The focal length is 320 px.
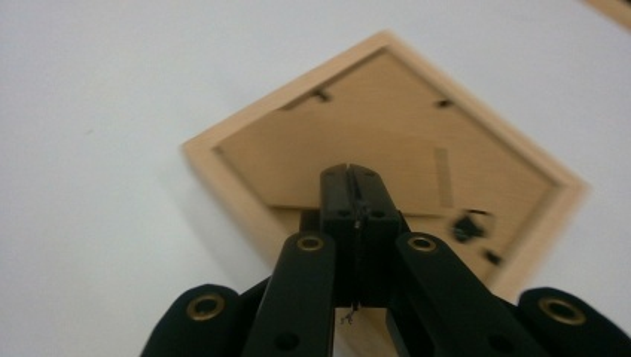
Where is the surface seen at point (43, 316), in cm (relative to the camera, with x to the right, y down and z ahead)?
(-9.8, 5.0, 11.7)

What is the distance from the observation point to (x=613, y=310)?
5.75 inches

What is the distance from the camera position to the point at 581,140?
0.194 m

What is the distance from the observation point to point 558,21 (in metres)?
0.251

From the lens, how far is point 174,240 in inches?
5.33

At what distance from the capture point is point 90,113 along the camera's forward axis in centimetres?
15.8

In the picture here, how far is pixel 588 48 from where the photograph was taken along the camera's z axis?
23.9 centimetres

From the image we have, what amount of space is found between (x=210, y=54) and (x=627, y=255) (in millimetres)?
244

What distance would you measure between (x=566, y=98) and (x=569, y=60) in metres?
0.042

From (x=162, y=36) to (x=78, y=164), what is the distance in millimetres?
91

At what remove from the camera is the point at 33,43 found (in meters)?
0.174

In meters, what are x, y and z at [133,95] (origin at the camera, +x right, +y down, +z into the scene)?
(-0.094, -0.043, 0.167)

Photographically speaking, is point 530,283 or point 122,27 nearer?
point 530,283

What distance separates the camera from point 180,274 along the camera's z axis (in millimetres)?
129

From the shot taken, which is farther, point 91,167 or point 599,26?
point 599,26

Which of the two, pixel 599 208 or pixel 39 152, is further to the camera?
pixel 599 208

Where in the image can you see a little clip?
(469, 225)

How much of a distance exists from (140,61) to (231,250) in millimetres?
121
